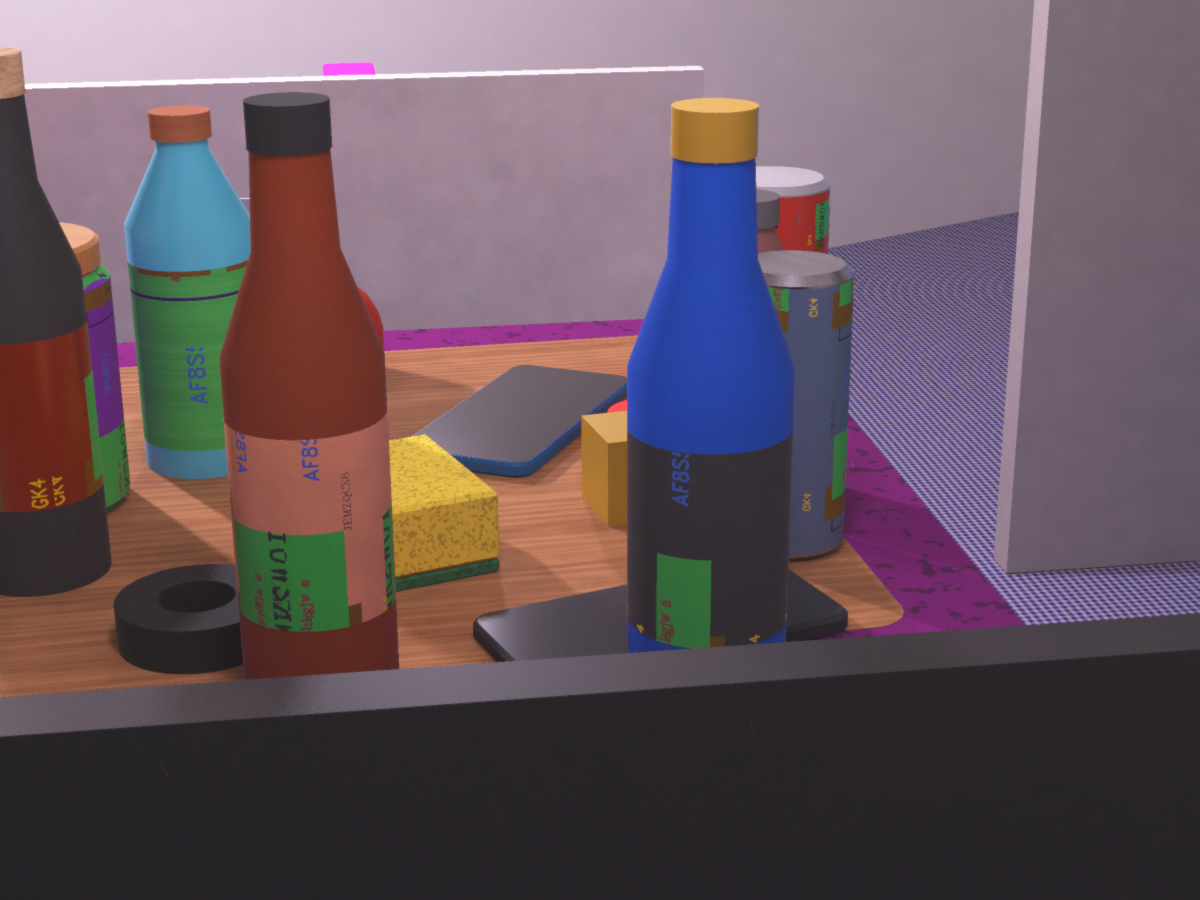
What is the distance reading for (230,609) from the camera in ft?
2.488

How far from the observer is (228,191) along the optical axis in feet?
3.043

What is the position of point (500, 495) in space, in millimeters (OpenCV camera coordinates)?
(-49, 23, 928)

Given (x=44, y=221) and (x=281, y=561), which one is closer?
(x=281, y=561)

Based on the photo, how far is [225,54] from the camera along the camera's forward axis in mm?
3883

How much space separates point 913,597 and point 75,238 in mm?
421

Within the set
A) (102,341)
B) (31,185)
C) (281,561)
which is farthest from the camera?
(102,341)

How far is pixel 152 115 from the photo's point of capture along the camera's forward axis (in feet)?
2.984

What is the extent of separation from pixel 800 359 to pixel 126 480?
34.1cm

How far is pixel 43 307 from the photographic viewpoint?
780mm

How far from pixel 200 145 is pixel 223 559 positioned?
0.211 metres

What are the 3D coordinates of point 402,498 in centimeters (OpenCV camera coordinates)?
(-8.7, 2.1, 81.8)

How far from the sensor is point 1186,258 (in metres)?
2.853

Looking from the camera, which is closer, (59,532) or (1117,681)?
(1117,681)

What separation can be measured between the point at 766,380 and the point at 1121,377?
238.2 centimetres

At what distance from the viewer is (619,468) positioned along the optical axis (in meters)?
0.881

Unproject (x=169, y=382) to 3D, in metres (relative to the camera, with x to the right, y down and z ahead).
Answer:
(-0.216, -0.034, 0.936)

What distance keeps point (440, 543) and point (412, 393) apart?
0.273m

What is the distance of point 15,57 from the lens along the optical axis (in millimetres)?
762

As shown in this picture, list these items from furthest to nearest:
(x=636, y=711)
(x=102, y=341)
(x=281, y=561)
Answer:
(x=102, y=341), (x=281, y=561), (x=636, y=711)

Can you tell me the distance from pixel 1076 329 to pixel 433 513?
2.214 m

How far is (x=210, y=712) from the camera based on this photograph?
435 mm
